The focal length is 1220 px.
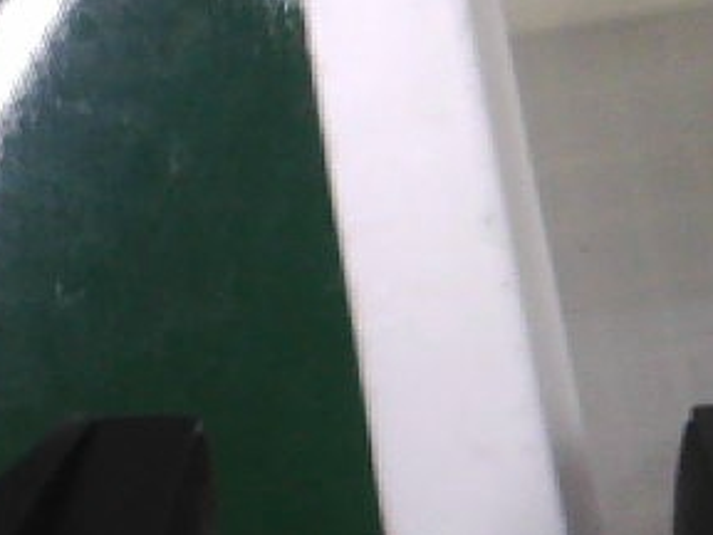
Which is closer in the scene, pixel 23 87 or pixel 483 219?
pixel 483 219

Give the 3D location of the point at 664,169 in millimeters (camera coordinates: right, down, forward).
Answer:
(82, -26, 319)

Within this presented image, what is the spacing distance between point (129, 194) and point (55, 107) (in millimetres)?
31

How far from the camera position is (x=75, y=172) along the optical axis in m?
0.33

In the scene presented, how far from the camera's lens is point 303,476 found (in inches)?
12.50

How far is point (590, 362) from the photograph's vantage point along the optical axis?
316 millimetres

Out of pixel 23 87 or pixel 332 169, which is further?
pixel 23 87

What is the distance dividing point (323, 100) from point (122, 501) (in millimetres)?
37

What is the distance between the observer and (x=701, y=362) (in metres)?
0.31

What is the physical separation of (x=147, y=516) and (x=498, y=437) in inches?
1.12

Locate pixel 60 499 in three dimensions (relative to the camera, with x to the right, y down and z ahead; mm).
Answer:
(-23, 18, 101)

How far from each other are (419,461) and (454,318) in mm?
12

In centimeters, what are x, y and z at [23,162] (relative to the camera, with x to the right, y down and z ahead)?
(-8.7, -2.8, 33.2)

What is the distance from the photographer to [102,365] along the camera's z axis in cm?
32.3

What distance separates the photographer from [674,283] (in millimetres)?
316

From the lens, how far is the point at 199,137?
329 mm

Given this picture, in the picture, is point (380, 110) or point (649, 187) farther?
point (649, 187)

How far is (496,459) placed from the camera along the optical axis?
0.333ft

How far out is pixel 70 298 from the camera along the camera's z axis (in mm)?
326

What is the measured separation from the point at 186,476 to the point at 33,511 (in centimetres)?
1.3

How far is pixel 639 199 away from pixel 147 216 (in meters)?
0.13
